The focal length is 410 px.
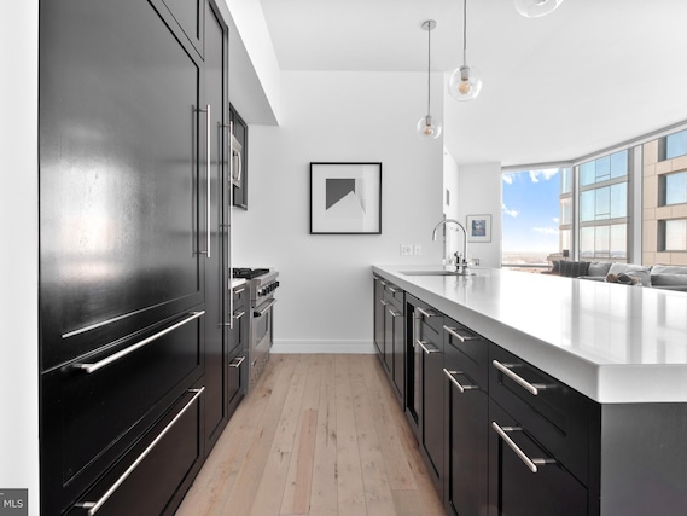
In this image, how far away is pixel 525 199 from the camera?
8.90 m

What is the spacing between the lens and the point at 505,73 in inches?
165

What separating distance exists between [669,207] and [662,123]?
1.24 m

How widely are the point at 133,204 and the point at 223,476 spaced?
132 centimetres

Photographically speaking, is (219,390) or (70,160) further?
(219,390)

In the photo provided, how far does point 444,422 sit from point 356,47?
3206 millimetres

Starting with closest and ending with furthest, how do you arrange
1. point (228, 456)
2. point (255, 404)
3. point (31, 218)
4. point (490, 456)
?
point (31, 218) → point (490, 456) → point (228, 456) → point (255, 404)

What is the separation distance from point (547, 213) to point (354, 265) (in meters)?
6.25

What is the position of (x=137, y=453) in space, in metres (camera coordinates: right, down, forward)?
(-0.60, 0.57, 1.18)

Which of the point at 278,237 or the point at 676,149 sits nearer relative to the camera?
the point at 278,237

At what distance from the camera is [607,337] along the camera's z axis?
77 centimetres

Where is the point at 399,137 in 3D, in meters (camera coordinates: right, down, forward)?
(0.54, -1.18, 4.02)

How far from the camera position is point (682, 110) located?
5.35 metres

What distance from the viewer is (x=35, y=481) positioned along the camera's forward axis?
77cm

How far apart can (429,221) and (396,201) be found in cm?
38

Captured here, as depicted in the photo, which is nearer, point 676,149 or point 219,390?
point 219,390

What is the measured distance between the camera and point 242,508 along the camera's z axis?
1612 millimetres

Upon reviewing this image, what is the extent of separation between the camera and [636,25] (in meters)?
3.35

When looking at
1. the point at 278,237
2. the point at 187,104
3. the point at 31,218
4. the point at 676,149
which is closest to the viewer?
the point at 31,218

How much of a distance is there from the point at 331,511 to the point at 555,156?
315 inches

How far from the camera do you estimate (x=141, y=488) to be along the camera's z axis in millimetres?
1226

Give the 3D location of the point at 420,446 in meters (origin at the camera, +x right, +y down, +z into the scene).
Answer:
(0.36, 0.87, 1.92)

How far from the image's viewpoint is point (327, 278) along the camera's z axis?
4013mm
